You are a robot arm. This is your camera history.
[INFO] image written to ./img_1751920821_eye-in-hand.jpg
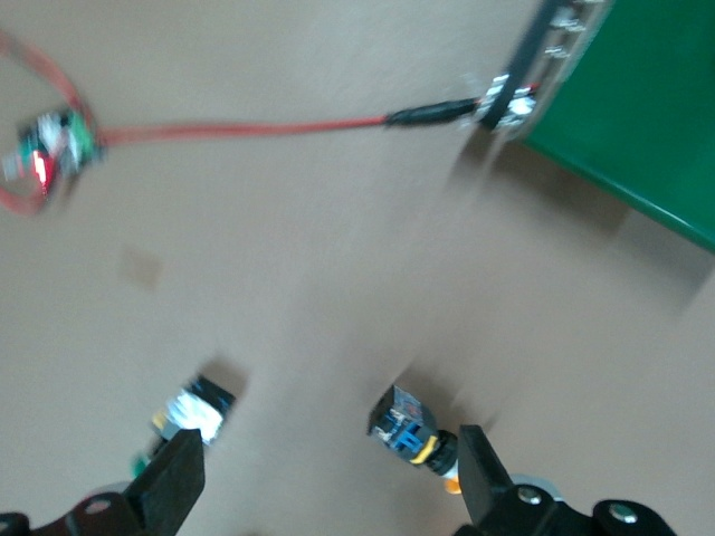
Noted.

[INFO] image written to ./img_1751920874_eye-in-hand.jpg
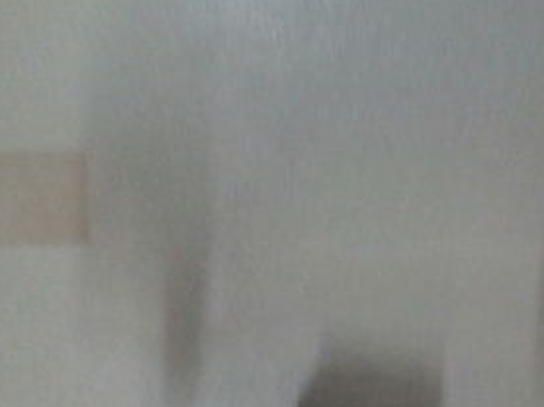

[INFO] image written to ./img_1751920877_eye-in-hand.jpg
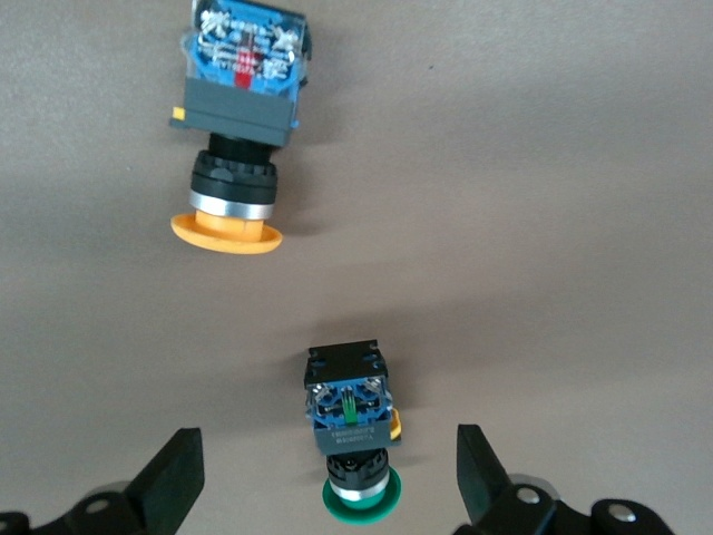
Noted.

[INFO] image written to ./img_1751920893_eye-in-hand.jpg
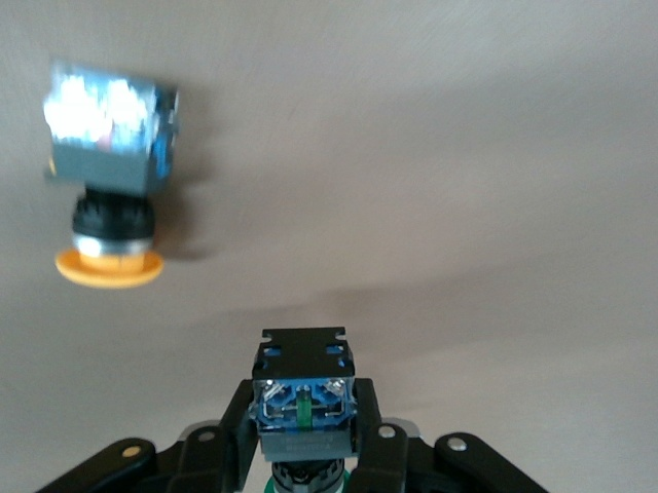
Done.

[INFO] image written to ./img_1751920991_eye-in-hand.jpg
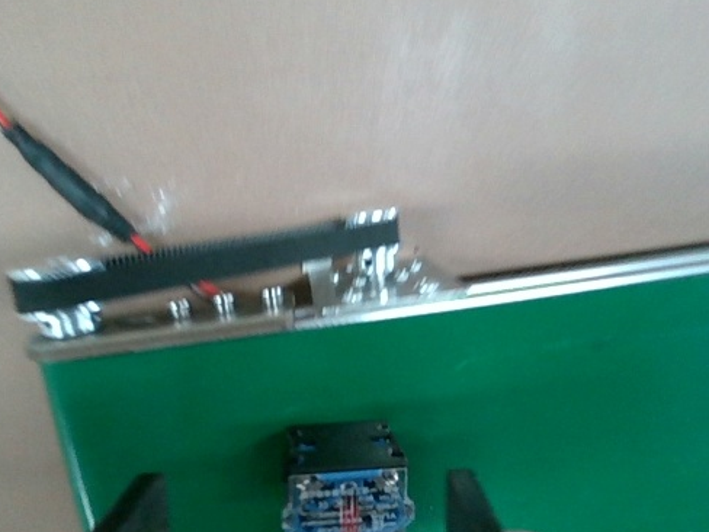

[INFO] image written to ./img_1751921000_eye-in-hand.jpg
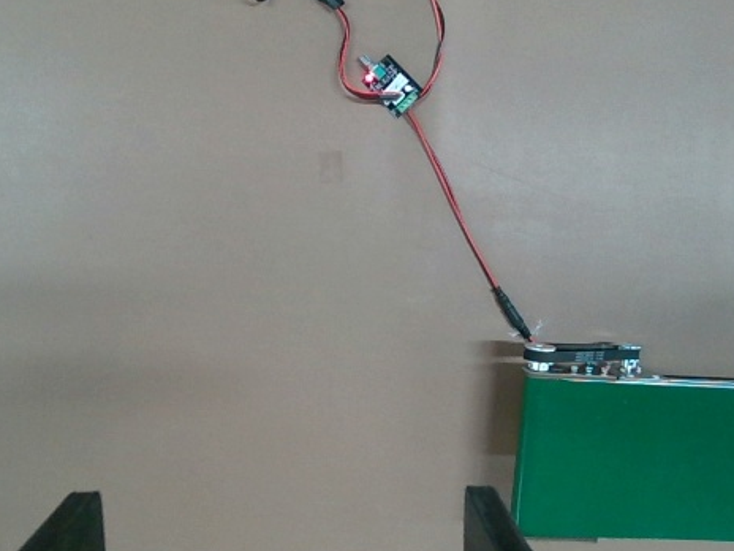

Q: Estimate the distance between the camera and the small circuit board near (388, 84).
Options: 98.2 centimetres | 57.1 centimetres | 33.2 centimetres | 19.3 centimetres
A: 57.1 centimetres
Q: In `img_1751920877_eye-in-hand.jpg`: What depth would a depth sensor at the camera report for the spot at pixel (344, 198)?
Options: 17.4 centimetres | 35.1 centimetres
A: 17.4 centimetres
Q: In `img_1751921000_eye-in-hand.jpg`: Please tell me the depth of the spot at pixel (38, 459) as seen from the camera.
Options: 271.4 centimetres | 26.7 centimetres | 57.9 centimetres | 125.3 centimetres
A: 57.9 centimetres
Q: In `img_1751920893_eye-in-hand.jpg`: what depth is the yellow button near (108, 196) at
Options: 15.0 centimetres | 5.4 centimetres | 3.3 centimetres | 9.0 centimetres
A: 15.0 centimetres
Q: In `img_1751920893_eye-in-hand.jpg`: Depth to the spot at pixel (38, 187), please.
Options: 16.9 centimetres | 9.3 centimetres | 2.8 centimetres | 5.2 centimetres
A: 16.9 centimetres
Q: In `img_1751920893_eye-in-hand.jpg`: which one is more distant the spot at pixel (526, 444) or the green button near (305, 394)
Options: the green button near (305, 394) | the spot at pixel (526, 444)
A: the spot at pixel (526, 444)
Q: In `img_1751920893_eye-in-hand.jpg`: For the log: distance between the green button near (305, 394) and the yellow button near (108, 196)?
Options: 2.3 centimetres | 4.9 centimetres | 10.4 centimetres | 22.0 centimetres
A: 10.4 centimetres
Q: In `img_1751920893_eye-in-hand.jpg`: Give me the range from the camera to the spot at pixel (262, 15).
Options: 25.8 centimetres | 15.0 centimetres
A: 15.0 centimetres
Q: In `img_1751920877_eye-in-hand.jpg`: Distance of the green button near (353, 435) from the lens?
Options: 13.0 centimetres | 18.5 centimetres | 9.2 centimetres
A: 18.5 centimetres
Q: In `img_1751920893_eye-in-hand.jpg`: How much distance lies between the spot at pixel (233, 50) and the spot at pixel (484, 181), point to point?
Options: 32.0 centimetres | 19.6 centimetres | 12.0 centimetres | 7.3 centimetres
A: 12.0 centimetres
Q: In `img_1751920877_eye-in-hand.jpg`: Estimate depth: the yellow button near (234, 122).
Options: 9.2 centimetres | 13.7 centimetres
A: 13.7 centimetres
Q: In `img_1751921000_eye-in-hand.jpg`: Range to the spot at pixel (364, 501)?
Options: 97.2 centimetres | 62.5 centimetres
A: 62.5 centimetres
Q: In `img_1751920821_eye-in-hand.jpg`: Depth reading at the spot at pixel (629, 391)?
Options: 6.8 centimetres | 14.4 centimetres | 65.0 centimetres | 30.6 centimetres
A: 30.6 centimetres
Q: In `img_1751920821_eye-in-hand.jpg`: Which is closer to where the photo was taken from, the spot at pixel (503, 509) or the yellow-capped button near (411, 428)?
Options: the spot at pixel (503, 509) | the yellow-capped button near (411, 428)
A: the spot at pixel (503, 509)
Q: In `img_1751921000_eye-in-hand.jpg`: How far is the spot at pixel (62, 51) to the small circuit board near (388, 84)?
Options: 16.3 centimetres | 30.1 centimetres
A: 30.1 centimetres
